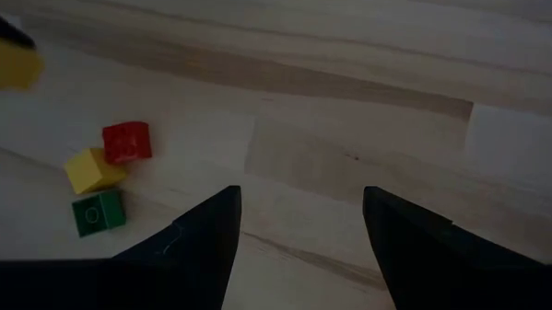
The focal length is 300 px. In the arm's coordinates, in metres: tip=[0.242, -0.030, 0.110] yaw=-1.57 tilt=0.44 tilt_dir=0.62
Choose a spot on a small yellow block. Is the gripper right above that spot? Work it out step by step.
Small yellow block: pixel (10, 63)
Where the gripper would land: (333, 169)
Error right in the image ≈ -0.214 m
Error up in the image ≈ 0.074 m
Image right, in the arm's axes = (cos(yaw), sin(yaw)) = (cos(-1.57), sin(-1.57)) = (0.001, -1.000)
Image up, in the arm's axes = (-sin(yaw), cos(yaw)) = (1.000, 0.001)
Move = error right * image right + error up * image up = -0.214 * (0.001, -1.000) + 0.074 * (1.000, 0.001) = (0.074, 0.214) m
Goal = tip + move = (0.242, -0.030) + (0.074, 0.214) = (0.316, 0.184) m
Distance to move = sqrt(0.074^2 + 0.214^2) = 0.226 m
Lined up (within 0.02 m)? 0.226 >= 0.02, so no
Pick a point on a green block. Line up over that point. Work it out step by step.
Green block: pixel (99, 212)
Where the gripper would land: (333, 169)
Error right in the image ≈ -0.191 m
Error up in the image ≈ -0.040 m
Image right, in the arm's axes = (cos(yaw), sin(yaw)) = (cos(-1.57), sin(-1.57)) = (0.001, -1.000)
Image up, in the arm's axes = (-sin(yaw), cos(yaw)) = (1.000, 0.001)
Move = error right * image right + error up * image up = -0.191 * (0.001, -1.000) + (-0.040) * (1.000, 0.001) = (-0.040, 0.191) m
Goal = tip + move = (0.242, -0.030) + (-0.040, 0.191) = (0.202, 0.161) m
Distance to move = sqrt((-0.040)^2 + 0.191^2) = 0.195 m
Lined up to begin with (within 0.02 m)? 0.195 >= 0.02, so no
